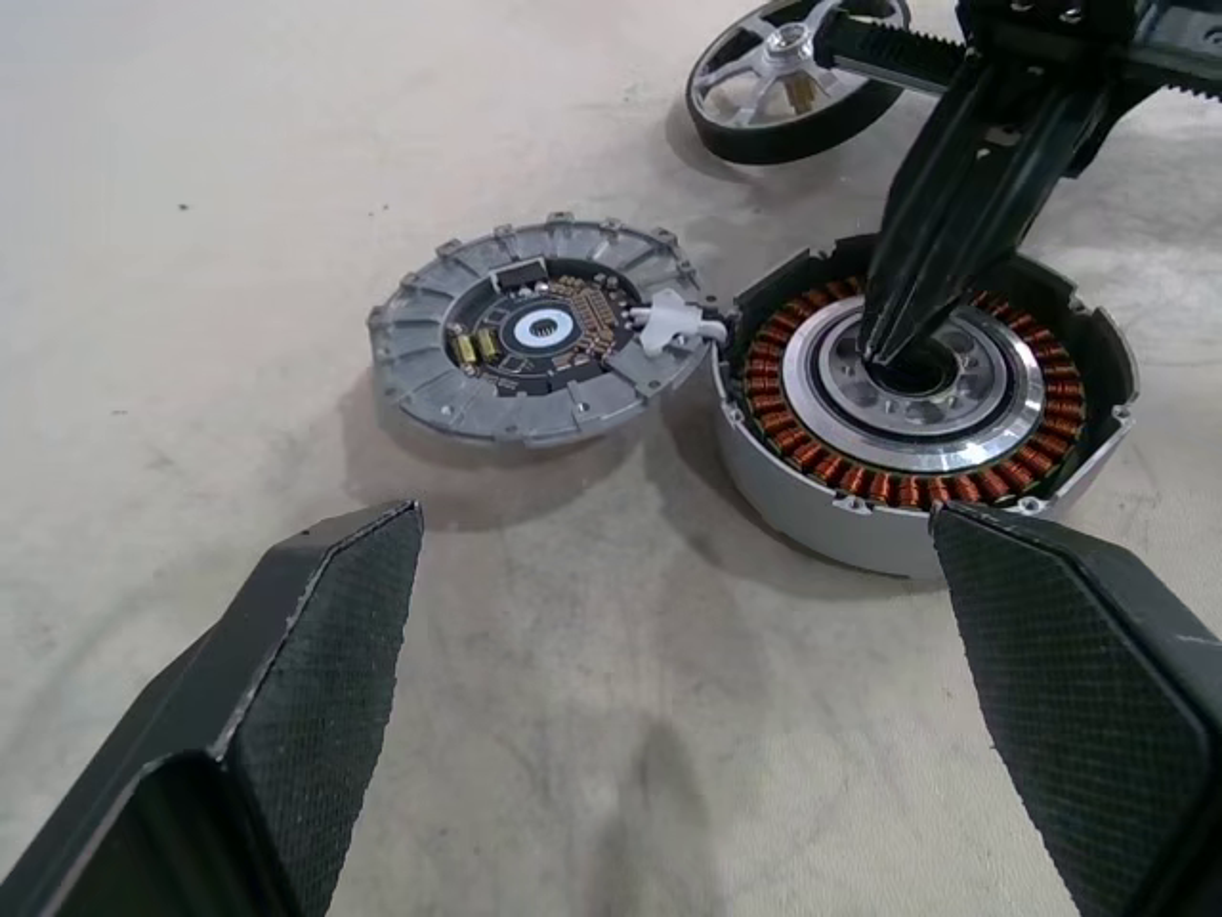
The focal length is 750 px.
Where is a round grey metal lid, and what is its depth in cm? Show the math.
Location: (506, 342)
Opposite edges: (375, 373), (697, 296)
Span in the image = √((697 - 375)² + (373 - 296)²) = 331 px
True span ≈ 8.8 cm
Distance = focal length × true span / span in the image = 750 × 8.8 / 331 = 19.9 cm
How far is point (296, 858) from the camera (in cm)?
6.5
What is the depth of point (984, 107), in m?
0.170
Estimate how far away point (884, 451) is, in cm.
17.0
